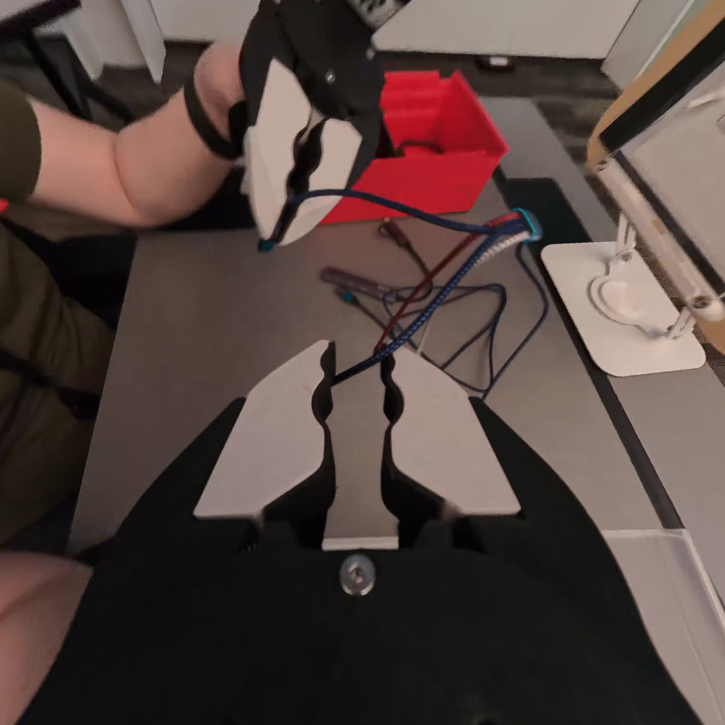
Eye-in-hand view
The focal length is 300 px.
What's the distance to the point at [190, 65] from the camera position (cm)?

about 200 cm

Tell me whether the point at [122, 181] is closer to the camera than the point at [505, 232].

no

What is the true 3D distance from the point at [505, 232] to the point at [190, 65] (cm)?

about 291 cm

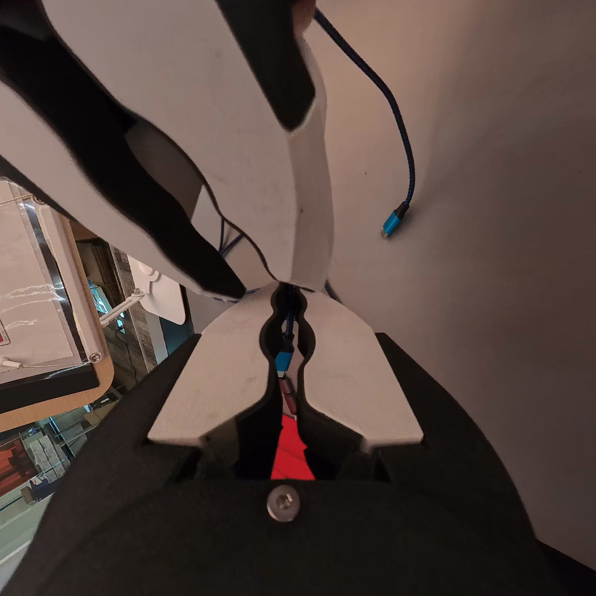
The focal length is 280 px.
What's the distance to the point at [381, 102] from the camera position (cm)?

about 20 cm

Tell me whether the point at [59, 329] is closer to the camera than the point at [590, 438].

no

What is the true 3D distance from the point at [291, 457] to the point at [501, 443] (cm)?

about 19 cm

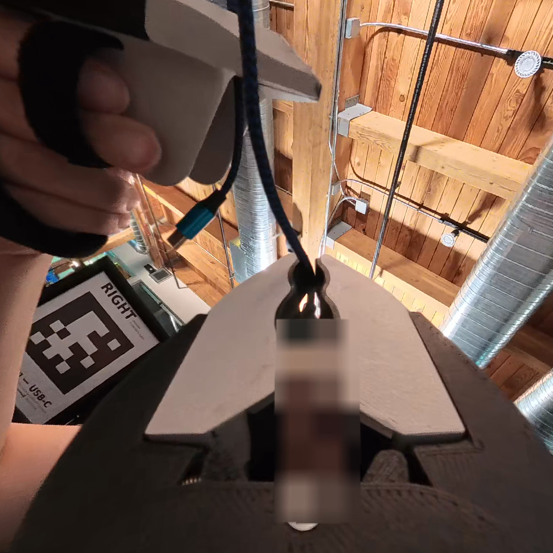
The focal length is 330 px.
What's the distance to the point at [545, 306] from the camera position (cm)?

about 241 cm

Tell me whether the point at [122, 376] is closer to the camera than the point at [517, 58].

yes

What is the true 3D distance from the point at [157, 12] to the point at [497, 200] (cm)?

about 282 cm

